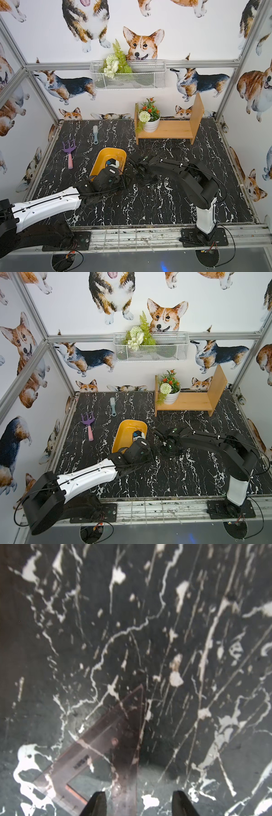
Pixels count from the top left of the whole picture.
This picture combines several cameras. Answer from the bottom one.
Sideways, where's the set square at (90,754) compared to the fingertips? Reply in plain English.
Answer: Around 29 millimetres left.
Robot, how far forward along the tool axis is the set square at (90,754) from your fingertips? Reply in plain English.
Answer: Around 17 millimetres to go.
